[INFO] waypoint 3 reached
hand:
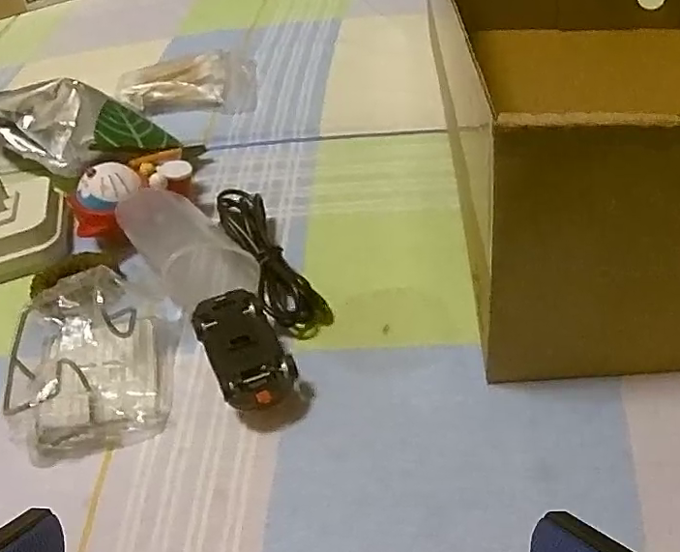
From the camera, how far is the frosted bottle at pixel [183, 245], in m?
It's 0.35 meters away.
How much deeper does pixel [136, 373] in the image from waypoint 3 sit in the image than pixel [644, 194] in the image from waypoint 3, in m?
By about 0.09 meters.
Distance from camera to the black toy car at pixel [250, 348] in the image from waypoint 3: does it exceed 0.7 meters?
no
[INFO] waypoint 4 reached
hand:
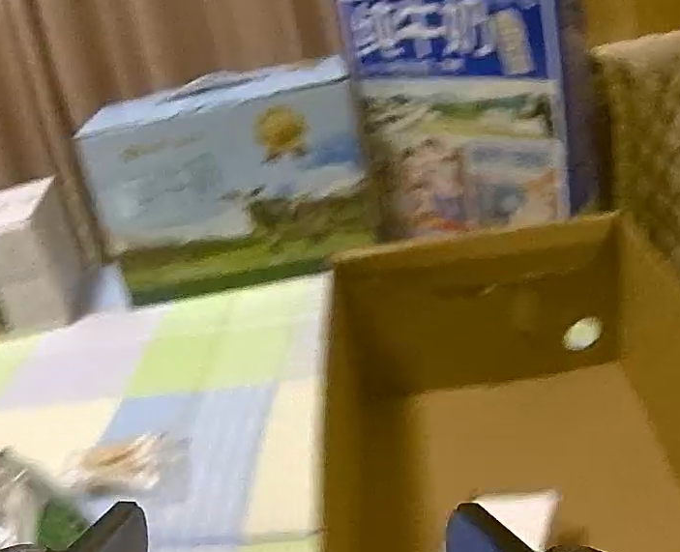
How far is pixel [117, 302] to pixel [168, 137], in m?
Close to 0.21 meters.
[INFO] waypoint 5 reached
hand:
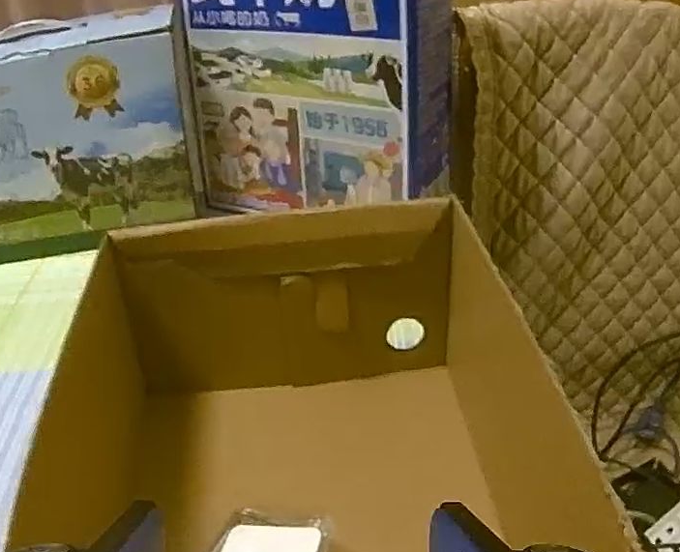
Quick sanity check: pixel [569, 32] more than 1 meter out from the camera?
no
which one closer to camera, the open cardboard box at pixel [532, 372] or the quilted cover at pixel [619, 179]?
The open cardboard box.
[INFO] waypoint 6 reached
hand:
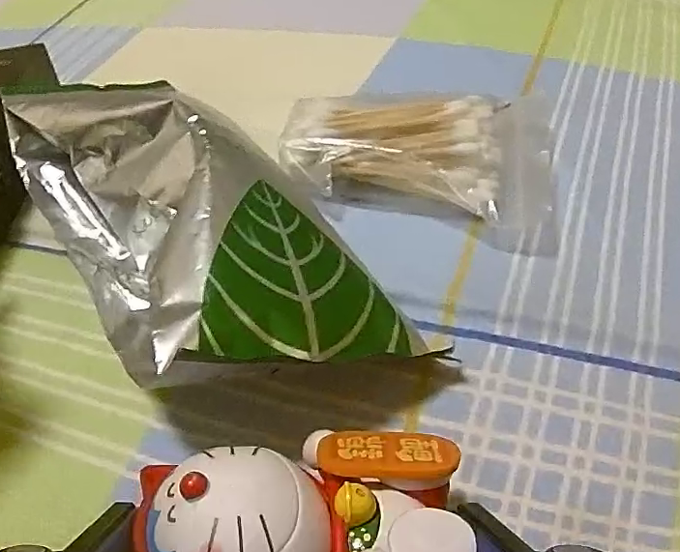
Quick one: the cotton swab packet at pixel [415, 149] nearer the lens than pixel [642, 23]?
yes
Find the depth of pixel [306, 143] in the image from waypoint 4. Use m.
Around 0.68 meters.
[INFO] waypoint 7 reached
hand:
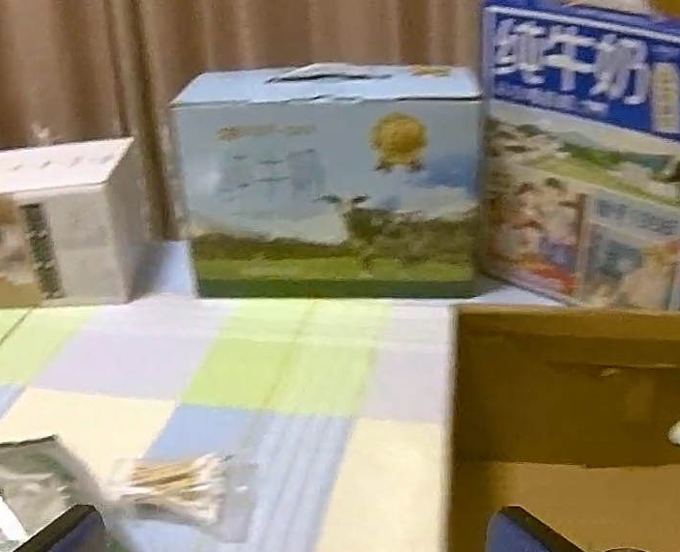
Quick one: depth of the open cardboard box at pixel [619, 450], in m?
The open cardboard box at pixel [619, 450] sits about 0.47 meters away.
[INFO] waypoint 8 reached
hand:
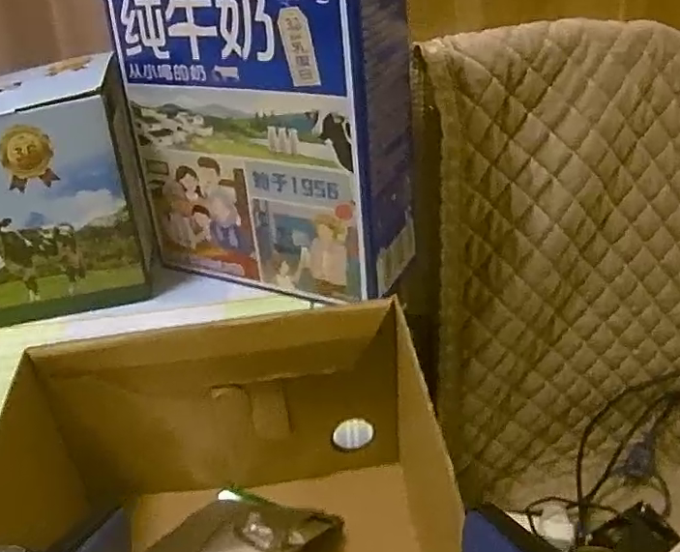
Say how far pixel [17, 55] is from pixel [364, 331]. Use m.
Roughly 1.27 meters in a straight line.
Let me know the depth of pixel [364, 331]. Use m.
Maybe 0.38 meters.
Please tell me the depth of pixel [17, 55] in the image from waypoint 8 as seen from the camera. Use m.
Pixel [17, 55] in the image from waypoint 8 sits about 1.34 meters away.
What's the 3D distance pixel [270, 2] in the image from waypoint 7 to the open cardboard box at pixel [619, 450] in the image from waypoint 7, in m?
Roughly 1.25 meters in a straight line.
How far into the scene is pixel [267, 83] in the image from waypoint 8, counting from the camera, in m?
Close to 0.51 meters.
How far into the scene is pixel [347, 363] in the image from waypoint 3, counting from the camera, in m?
About 0.32 meters from the camera.
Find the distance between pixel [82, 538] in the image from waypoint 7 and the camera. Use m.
Pixel [82, 538] in the image from waypoint 7 sits about 0.11 meters away.
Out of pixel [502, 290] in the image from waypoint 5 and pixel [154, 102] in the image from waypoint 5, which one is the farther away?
Pixel [154, 102] in the image from waypoint 5 is further.
